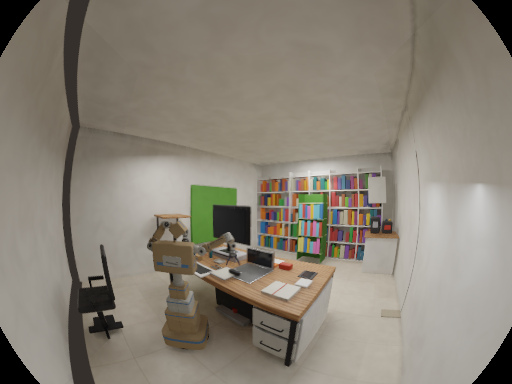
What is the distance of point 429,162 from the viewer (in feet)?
3.734

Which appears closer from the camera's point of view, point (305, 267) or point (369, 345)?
point (369, 345)

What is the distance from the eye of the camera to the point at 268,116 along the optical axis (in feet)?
8.477

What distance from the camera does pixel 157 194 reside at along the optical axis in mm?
3430

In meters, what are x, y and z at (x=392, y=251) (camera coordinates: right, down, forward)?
(2.961, 1.291, 2.813)

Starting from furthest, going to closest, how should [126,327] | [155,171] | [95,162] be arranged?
1. [155,171]
2. [95,162]
3. [126,327]

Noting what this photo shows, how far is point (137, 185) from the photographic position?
3056 mm

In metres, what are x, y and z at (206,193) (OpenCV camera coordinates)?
(-1.290, 0.039, 4.419)

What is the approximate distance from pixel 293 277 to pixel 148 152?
3634mm

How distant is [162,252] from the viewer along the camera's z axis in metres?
1.423

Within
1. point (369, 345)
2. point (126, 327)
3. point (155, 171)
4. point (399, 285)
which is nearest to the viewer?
point (369, 345)

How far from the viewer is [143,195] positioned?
10.379 feet

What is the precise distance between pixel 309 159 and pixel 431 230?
4505 millimetres

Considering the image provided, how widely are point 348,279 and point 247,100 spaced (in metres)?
3.798

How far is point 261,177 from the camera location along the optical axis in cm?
621.9

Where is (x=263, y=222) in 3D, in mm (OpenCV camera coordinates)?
(253, 1028, 5809)

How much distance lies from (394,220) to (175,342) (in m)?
5.292

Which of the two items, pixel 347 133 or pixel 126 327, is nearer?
pixel 126 327

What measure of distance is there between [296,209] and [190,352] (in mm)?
4575

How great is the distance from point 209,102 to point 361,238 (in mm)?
4514

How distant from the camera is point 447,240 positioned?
710mm

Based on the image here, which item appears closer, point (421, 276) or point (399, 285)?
point (421, 276)

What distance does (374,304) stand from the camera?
1.906 meters
